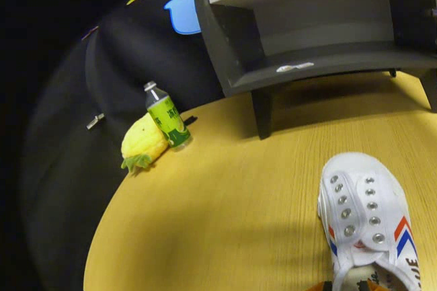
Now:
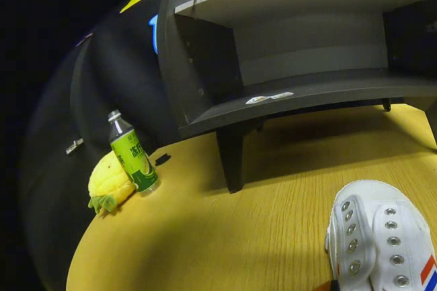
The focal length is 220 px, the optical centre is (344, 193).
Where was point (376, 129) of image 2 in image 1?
[382, 91]
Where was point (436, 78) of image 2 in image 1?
[430, 53]
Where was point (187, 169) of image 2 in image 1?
[217, 125]
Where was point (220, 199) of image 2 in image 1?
[252, 146]
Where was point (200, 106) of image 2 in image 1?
[237, 73]
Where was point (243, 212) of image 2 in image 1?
[271, 158]
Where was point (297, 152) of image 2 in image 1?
[315, 108]
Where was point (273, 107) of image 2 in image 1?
[296, 74]
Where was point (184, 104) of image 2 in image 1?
[221, 73]
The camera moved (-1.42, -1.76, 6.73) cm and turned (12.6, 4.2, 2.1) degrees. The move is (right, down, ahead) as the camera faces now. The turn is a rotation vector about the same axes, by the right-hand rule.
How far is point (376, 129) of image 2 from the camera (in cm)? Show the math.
In image 1: (382, 91)
Lens distortion: too large to triangulate
Estimated depth ≈ 40.7 cm
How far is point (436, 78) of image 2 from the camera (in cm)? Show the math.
In image 1: (430, 53)
Lens distortion: too large to triangulate
Estimated depth ≈ 25.8 cm
